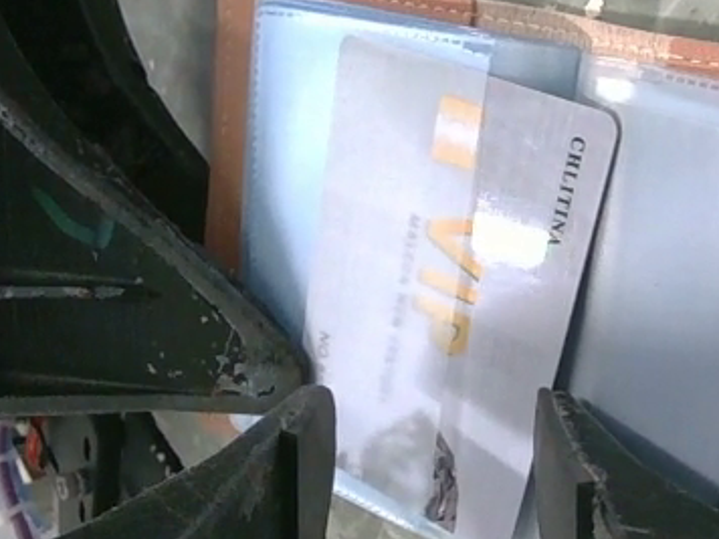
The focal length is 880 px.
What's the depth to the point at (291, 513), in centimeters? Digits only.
12
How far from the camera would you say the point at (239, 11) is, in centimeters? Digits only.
19
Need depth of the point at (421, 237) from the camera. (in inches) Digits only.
6
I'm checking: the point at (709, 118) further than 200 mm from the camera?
nope
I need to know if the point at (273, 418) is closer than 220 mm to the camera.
yep
